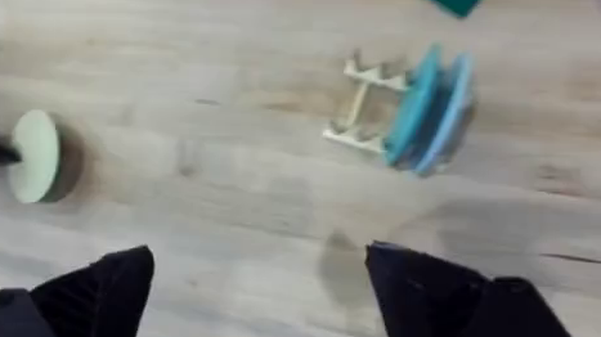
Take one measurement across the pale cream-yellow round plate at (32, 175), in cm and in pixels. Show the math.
Actual size: about 11.4 cm
Opposite edges: (30, 202), (40, 111)
Apparent size = sqrt((40 - 30)^2 + (202 - 111)^2) = 92 px
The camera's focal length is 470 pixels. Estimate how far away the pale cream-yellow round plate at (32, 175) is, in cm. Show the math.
Distance = focal length * actual size / apparent size = 470 * 11.4 / 92 = 58.2 cm
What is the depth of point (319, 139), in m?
0.512
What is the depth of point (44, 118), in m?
0.582
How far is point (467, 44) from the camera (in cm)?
47.6
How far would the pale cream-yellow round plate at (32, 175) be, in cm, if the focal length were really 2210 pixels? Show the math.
Distance = focal length * actual size / apparent size = 2210 * 11.4 / 92 = 273.8 cm
